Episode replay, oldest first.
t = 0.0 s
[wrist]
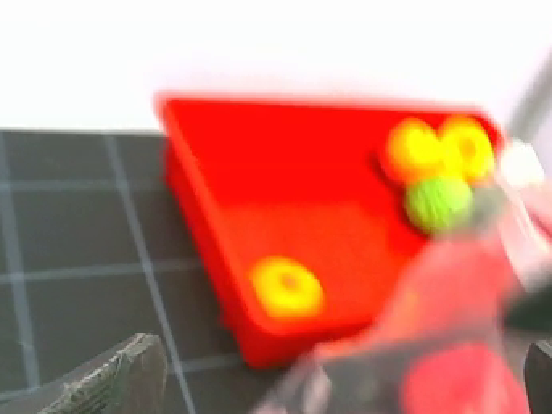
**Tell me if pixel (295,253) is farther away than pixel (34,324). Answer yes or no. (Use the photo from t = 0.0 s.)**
yes

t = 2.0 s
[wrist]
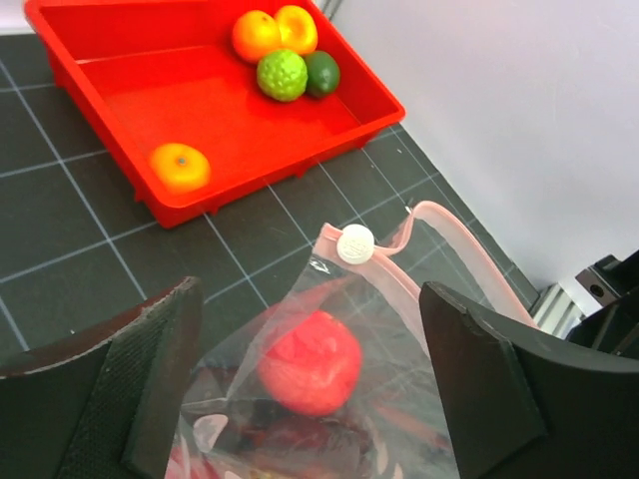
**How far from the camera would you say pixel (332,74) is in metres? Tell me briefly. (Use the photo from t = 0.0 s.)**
The camera is 0.781 metres from pixel (332,74).

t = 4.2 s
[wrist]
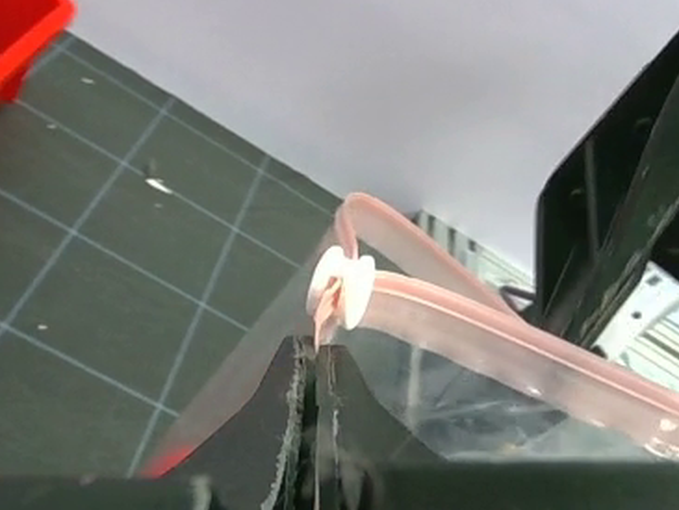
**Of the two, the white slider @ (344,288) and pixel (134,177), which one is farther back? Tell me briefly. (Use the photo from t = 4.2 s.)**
I think pixel (134,177).

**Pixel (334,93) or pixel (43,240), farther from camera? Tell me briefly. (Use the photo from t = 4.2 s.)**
I think pixel (334,93).

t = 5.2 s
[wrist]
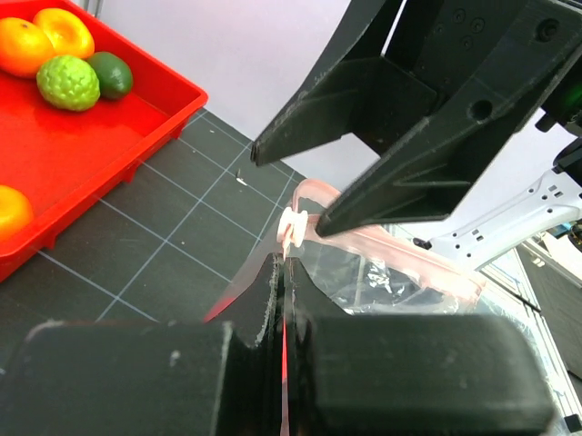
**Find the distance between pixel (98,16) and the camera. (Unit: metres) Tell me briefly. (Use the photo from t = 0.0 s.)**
0.643 metres from the camera.

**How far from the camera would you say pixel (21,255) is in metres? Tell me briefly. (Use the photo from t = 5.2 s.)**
I'd estimate 0.338 metres.

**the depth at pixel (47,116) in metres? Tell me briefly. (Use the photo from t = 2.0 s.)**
0.443 metres, roughly.

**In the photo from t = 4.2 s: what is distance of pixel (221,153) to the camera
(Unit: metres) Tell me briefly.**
Estimated at 0.708 metres.

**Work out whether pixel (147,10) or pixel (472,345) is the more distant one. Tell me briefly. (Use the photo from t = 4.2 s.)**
I think pixel (147,10).

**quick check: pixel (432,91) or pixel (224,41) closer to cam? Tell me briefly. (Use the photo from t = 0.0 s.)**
Pixel (224,41) is in front.

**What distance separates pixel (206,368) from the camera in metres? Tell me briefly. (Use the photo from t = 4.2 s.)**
It's 0.518 metres away.

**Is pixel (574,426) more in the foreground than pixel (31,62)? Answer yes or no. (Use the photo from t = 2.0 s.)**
yes

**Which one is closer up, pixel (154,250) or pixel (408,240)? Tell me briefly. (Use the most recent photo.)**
Pixel (154,250) is in front.

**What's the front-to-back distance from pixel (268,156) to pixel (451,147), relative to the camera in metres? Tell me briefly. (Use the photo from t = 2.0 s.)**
Around 0.209 metres deeper.

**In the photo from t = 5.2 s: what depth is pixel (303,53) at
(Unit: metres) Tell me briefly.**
Around 0.686 metres.

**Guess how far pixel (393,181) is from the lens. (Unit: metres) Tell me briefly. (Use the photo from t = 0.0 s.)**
Its depth is about 0.755 metres.

